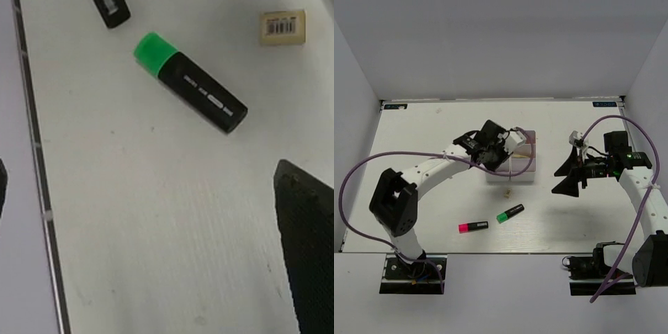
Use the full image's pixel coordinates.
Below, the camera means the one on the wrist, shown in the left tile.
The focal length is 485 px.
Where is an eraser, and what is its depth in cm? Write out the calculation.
Pixel: (282, 27)
Opposite edges: (260, 28), (304, 28)
Span in the image = 304 - 260 = 44 px
Real span: about 3.1 cm
Distance from the camera = focal length * real span / span in the image = 485 * 3.1 / 44 = 34.2 cm
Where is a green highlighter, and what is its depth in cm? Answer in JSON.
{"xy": [190, 80], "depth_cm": 36.4}
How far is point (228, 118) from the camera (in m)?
0.346
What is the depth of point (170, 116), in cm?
37.7
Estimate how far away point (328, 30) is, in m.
0.349
